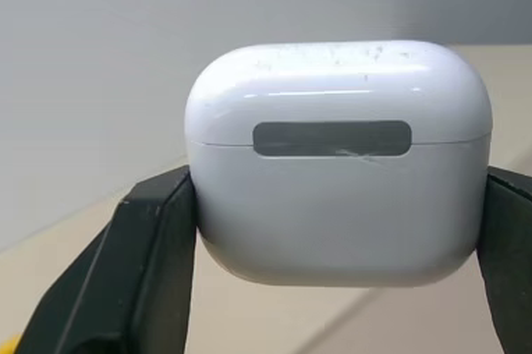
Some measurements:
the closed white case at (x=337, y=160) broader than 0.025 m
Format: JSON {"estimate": true}
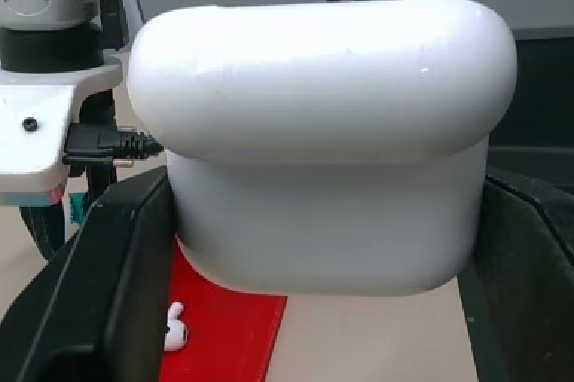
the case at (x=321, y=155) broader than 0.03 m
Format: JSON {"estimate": true}
